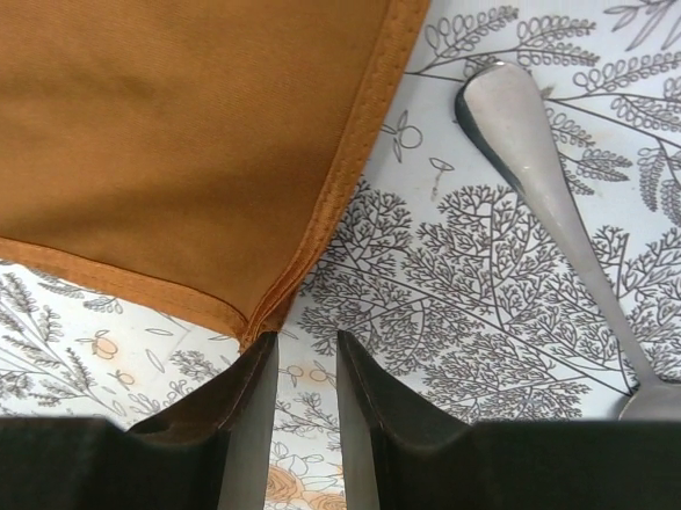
**Check the distance from my fingertips to the napkin at (159, 128). Give it in inches.**
3.0 in

**Should you shift left or right to be lined up with the spoon at (519, 139)?**
Right

**Along the approach direction, how far must the gripper still advance to reach the spoon at (519, 139) (inches)?**
0.6 in

